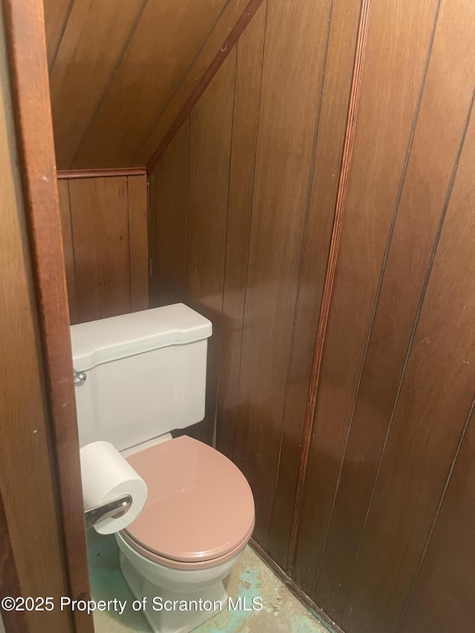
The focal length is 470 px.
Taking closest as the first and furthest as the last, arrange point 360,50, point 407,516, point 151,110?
point 360,50
point 407,516
point 151,110

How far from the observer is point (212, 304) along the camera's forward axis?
152 centimetres

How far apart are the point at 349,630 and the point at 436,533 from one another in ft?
1.78

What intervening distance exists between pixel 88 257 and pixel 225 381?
0.63m

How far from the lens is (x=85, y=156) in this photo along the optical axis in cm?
144

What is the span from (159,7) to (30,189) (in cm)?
88

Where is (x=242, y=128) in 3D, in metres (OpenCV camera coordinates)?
(0.01, -0.50, 1.23)

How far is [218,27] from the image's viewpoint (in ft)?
3.80

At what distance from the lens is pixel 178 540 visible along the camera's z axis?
1173 millimetres

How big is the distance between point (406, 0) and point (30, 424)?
0.95 m

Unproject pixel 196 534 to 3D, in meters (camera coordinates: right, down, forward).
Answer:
(-0.11, 0.56, 1.19)

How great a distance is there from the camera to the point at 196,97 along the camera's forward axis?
1.34 metres

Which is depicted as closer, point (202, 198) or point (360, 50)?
point (360, 50)

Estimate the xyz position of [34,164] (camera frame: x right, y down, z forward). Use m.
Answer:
(-0.17, -0.12, 0.38)

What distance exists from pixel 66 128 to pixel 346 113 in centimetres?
78

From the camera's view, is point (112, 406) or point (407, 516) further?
point (112, 406)

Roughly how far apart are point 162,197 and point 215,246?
32cm

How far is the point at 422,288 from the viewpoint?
0.97m

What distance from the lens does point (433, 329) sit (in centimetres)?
97

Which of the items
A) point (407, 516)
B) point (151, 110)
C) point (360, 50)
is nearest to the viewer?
point (360, 50)

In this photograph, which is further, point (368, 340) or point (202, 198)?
point (202, 198)

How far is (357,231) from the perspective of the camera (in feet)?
3.47

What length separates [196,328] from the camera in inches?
57.2
